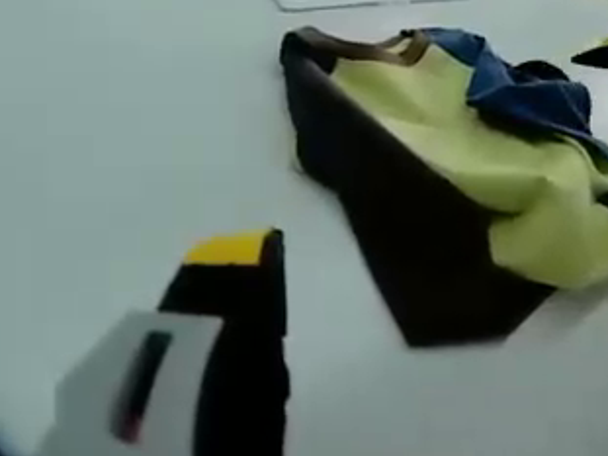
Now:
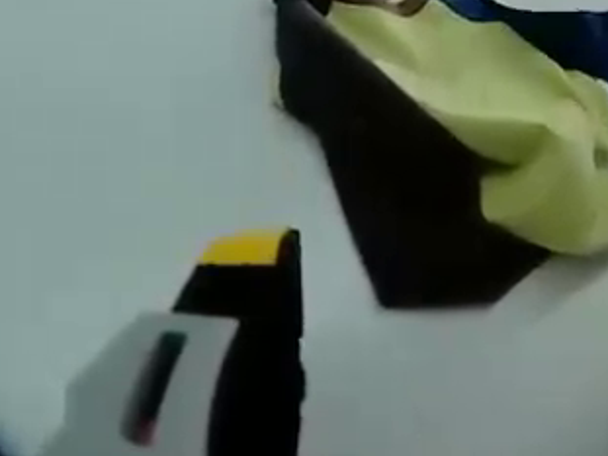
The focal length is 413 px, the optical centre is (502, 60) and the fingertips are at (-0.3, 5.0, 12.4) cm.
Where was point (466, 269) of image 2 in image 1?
[479, 309]
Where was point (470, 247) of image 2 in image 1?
[481, 289]
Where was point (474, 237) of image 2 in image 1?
[484, 280]
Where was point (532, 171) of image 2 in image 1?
[534, 217]
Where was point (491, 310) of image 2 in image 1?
[504, 344]
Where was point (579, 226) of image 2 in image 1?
[582, 262]
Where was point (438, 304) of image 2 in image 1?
[456, 341]
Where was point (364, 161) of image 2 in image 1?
[380, 217]
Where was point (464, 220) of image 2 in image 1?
[475, 266]
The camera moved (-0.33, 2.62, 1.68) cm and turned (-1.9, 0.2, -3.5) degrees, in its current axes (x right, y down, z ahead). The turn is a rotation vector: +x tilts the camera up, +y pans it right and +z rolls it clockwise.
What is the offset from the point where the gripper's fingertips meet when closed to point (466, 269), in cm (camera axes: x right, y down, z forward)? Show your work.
Match in image 1: (479, 309)
Lens distortion: too large to triangulate
Estimated depth ≈ 18.3 cm
Right of the camera ≈ -1.8 cm
Down from the camera ≈ 10.2 cm
Offset = (right, down, depth) - fingertips = (-1.8, 10.2, 18.3) - (-0.3, 5.0, 12.4) = (-1.5, 5.2, 5.9) cm
Is that point where the fingertips would close? no
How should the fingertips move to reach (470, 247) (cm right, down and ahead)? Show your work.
Match in image 1: (481, 289)
Lens distortion: too large to triangulate
Estimated depth ≈ 19.2 cm
Right of the camera ≈ -1.6 cm
Down from the camera ≈ 9.4 cm
Offset = (right, down, depth) - fingertips = (-1.6, 9.4, 19.2) - (-0.3, 5.0, 12.4) = (-1.3, 4.4, 6.8) cm
Is that point where the fingertips would close? no
